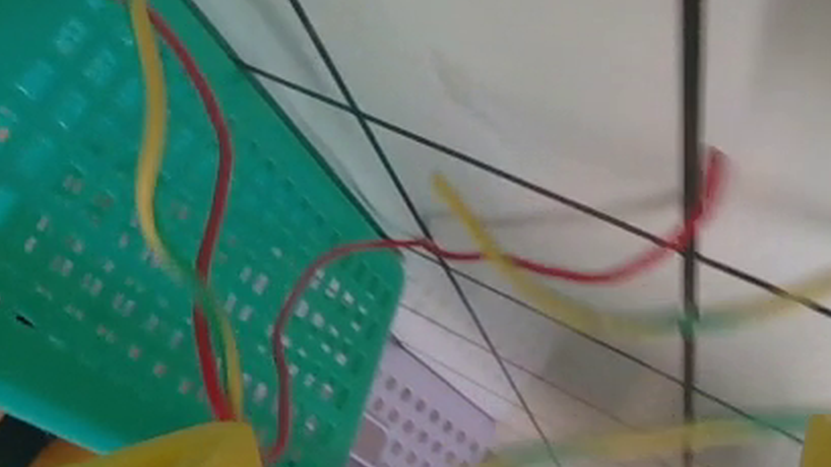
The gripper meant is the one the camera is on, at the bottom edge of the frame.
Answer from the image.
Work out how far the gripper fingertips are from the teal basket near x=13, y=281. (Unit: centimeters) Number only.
13.5
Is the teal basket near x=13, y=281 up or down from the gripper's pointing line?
down
